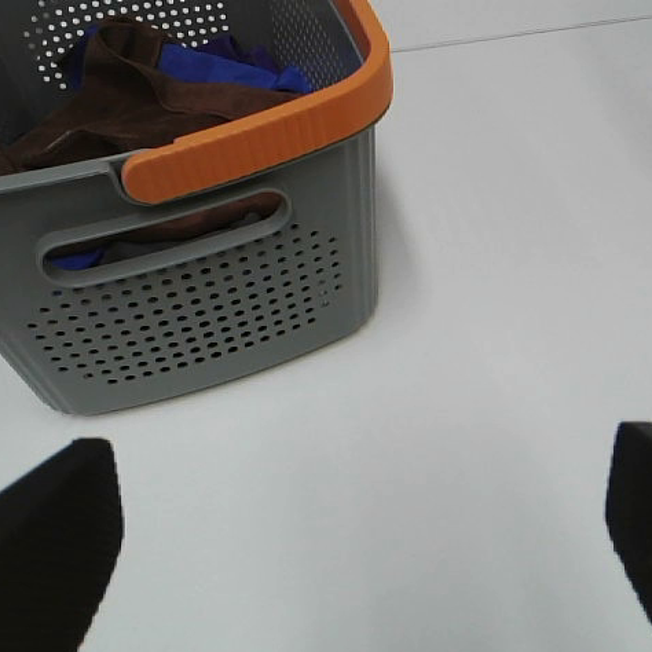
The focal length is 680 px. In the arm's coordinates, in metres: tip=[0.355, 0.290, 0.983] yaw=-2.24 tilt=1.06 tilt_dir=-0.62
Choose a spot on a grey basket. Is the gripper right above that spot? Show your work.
Grey basket: pixel (197, 315)
Going straight down, the gripper lands: below the picture
Gap right in the picture ~ -0.102 m
Gap up in the picture ~ 0.183 m
Picture right, in the arm's axes = (cos(yaw), sin(yaw)) = (cos(-2.24), sin(-2.24)) = (-0.620, -0.784)
Picture up, in the arm's axes = (-sin(yaw), cos(yaw)) = (0.784, -0.620)
Move = gap right * picture right + gap up * picture up = -0.102 * (-0.620, -0.784) + 0.183 * (0.784, -0.620) = (0.207, -0.033) m
New position = tip + move = (0.355, 0.290) + (0.207, -0.033) = (0.562, 0.257) m
Length of the move = sqrt(0.207**2 + (-0.033)**2) = 0.210 m
Lined up (within 0.02 m)? 0.210 >= 0.02, so no
